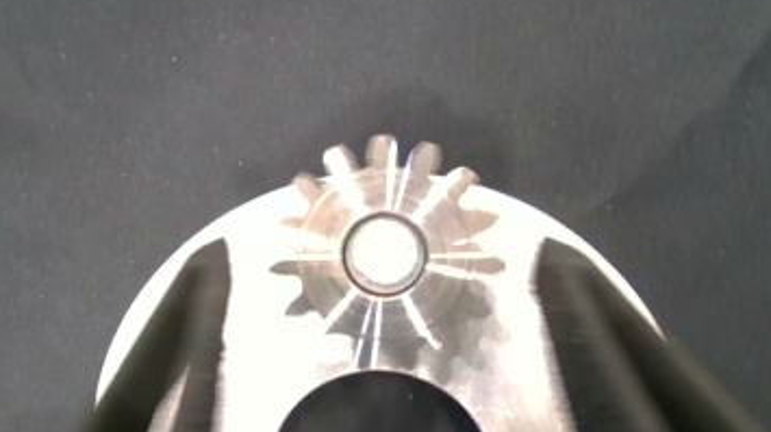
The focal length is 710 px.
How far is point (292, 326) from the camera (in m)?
0.15
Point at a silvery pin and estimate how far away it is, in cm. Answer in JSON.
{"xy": [378, 250], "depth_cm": 11.8}
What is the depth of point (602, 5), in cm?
14.7
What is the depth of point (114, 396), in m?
0.09
